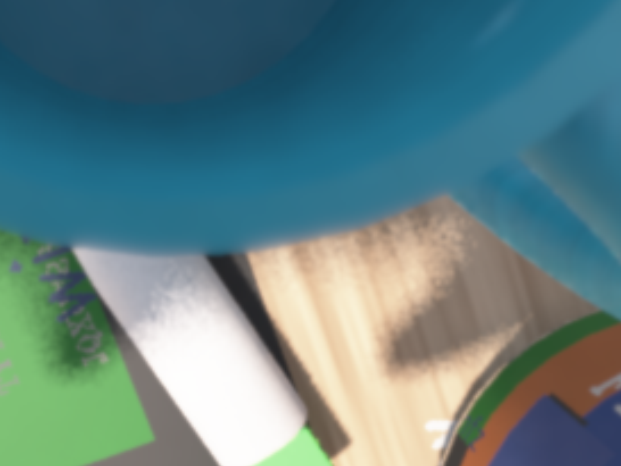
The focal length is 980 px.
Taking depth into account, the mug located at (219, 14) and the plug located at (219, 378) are 5.0 cm apart.
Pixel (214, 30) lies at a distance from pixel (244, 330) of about 4.2 cm.
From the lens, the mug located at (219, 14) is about 13.6 cm away.
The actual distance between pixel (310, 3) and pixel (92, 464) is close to 7.7 cm.
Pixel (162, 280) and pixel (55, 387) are 2.9 cm apart.
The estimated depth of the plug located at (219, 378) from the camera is 13.7 cm.
